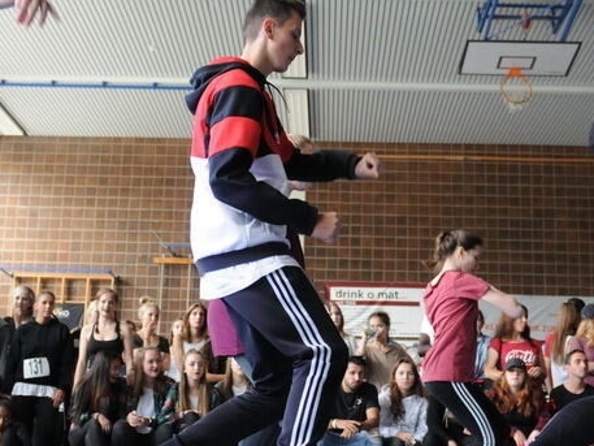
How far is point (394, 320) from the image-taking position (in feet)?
42.5

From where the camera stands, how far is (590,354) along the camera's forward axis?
720cm

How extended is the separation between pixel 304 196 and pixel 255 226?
11.0 metres

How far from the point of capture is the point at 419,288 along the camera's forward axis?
1318 cm

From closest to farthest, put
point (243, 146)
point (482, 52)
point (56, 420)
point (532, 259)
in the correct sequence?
point (243, 146) → point (56, 420) → point (482, 52) → point (532, 259)

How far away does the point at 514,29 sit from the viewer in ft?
32.7

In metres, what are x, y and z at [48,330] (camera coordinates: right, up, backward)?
(-1.90, -0.83, -7.04)

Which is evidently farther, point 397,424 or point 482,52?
point 482,52

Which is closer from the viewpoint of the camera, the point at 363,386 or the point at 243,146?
the point at 243,146

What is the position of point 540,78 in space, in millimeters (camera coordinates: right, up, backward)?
(2992, 1776, -11236)

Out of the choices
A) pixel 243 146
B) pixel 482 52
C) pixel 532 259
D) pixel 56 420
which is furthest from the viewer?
pixel 532 259

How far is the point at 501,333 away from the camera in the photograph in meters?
7.23

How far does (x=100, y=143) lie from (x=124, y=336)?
7173mm

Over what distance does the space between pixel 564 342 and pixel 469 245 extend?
3317 mm

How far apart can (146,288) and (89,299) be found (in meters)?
0.82

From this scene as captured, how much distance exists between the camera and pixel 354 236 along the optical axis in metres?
13.5

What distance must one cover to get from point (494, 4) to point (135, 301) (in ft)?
22.6

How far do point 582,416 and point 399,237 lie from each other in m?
11.2

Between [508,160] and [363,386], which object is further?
[508,160]

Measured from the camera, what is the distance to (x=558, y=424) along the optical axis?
2289 millimetres

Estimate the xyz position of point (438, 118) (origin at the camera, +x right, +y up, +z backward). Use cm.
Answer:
(199, 146, -1281)

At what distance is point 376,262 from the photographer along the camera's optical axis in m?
13.4

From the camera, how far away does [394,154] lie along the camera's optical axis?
45.0 feet
